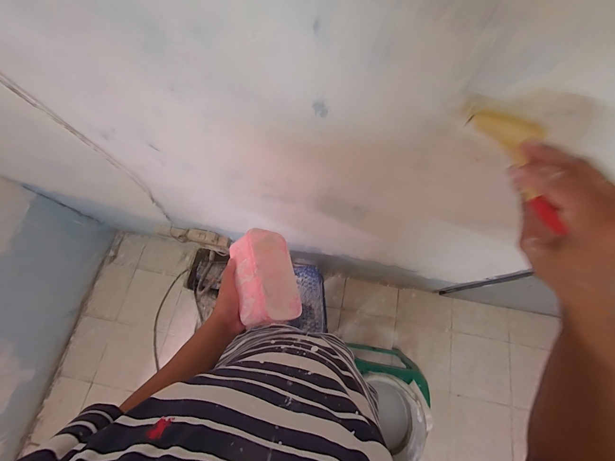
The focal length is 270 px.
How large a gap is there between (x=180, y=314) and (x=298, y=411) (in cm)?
133.5

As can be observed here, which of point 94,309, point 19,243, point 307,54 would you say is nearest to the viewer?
point 307,54

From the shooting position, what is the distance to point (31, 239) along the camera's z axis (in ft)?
3.661

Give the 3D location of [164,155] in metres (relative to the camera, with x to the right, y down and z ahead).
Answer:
(-0.326, -0.172, 0.617)

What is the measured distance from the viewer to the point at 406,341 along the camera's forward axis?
142.3 centimetres

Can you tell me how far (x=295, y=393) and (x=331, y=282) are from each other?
3.978ft

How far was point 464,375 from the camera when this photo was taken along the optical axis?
137.4 centimetres

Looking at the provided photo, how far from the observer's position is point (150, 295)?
1430mm

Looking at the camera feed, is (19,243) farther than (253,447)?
Yes

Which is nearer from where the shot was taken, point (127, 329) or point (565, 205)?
point (565, 205)

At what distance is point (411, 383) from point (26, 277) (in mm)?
1591

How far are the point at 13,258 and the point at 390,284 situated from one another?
1.650 m

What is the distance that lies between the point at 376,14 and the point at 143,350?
1641 mm

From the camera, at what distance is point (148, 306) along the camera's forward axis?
1.420 metres

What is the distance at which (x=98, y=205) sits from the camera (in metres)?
1.331

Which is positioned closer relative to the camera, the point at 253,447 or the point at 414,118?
the point at 253,447

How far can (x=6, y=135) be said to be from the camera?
0.904 meters

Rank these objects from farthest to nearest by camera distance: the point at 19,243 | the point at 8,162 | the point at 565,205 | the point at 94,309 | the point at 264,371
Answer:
the point at 94,309 > the point at 19,243 > the point at 8,162 > the point at 264,371 > the point at 565,205

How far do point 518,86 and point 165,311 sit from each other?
1.601 meters

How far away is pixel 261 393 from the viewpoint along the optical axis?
309mm

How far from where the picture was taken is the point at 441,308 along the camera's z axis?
4.801ft

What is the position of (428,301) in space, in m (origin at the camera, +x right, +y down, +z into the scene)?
(0.659, 0.386, 1.472)

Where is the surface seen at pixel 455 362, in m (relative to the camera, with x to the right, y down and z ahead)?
(0.777, 0.694, 1.423)
